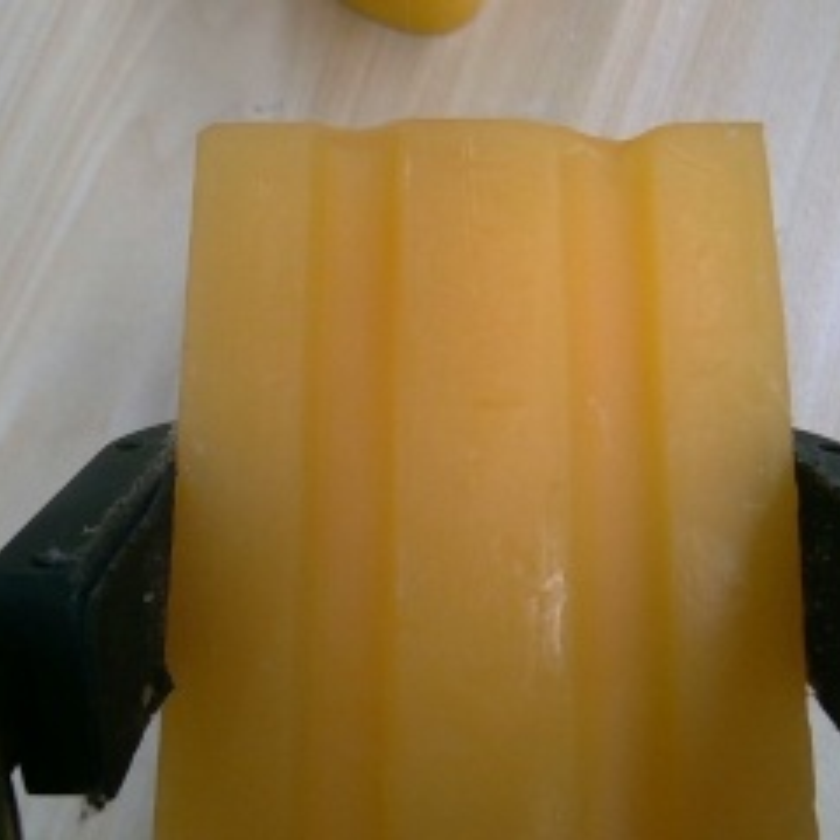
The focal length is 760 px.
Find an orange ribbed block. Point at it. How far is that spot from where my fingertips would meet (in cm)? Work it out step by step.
Where the fingertips would meet: pixel (467, 470), depth ~ 11.4 cm
Orange ribbed block: pixel (488, 642), depth ~ 7.5 cm
Ahead = object depth - fingertip depth = 7.5 - 11.4 = -3.9 cm
Right of the fingertips ~ -0.1 cm
Down from the fingertips ~ 1.4 cm
Total distance = sqrt(ahead**2 + right**2 + down**2) = sqrt((-3.9)**2 + (-0.1)**2 + 1.4**2) = 4.1 cm
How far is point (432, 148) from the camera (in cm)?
8.2
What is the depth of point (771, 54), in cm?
17.7
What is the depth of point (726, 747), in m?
0.075
